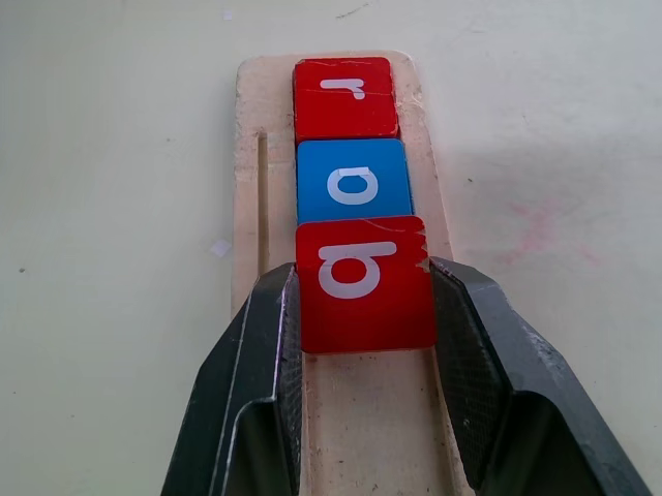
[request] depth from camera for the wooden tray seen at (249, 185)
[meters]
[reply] 0.119 meters
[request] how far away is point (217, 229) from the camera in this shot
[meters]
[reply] 0.118 meters
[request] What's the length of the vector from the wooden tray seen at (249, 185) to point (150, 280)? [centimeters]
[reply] 3.8 centimeters
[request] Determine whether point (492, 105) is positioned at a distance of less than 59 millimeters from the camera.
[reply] No
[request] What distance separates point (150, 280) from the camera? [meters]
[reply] 0.113 meters
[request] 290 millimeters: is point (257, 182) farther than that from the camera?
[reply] No
